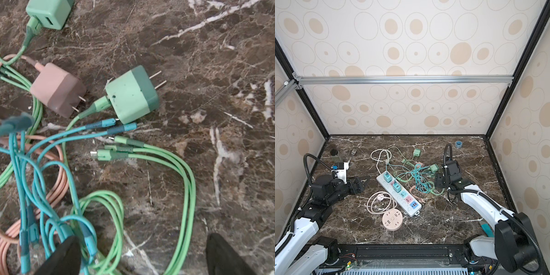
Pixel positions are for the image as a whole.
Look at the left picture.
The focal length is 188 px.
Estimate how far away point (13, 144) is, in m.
0.185
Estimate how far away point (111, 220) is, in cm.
18.8
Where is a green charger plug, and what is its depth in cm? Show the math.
Location: (132, 95)
Endpoints: (122, 75), (143, 116)
Size in pixels = sqrt((143 - 122)**2 + (116 - 75)**2) = 46 px
Actual size ~ 4.4 cm
Depth = focal length * actual size / size in pixels = 188 * 4.4 / 46 = 18.0 cm
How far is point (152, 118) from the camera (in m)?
0.204
